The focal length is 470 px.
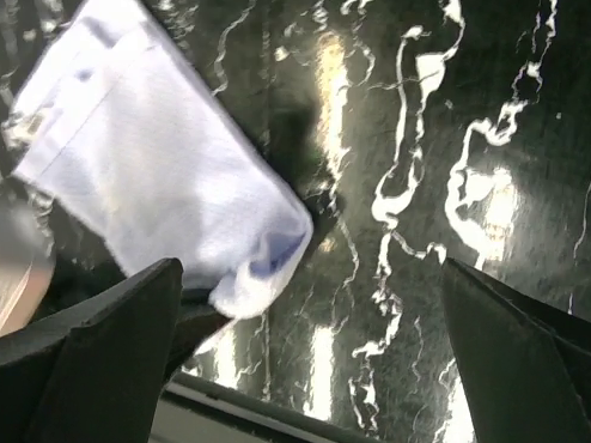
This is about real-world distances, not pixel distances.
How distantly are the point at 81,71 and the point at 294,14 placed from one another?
0.15 metres

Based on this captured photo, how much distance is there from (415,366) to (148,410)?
0.21 metres

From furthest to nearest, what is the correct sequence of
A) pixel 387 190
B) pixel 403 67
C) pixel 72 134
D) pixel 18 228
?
pixel 72 134 > pixel 387 190 > pixel 403 67 > pixel 18 228

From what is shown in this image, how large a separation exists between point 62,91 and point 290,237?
0.616 ft

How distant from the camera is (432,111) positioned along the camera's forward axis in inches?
8.99

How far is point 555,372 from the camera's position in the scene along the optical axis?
7.8 cm

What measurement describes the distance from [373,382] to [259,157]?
0.17 metres

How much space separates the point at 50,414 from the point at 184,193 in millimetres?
232

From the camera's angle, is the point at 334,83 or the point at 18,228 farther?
the point at 334,83

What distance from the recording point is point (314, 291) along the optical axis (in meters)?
0.30

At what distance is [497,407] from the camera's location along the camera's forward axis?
4.07 inches

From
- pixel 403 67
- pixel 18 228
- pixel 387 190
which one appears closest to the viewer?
pixel 18 228

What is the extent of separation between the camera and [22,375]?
71 mm

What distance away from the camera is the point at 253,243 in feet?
0.95

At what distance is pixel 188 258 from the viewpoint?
1.052ft

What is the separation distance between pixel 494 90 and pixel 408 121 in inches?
1.70

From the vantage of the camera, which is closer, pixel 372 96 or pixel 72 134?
pixel 372 96

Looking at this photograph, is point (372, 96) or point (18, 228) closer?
point (18, 228)

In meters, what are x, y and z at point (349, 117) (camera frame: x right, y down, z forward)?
(0.029, -0.055, 0.248)

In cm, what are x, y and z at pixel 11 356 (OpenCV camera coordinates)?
(-4.6, 2.2, 7.7)

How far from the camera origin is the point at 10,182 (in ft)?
1.28

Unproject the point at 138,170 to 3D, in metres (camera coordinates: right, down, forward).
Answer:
(-0.104, -0.034, 0.313)

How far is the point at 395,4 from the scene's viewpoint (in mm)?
216
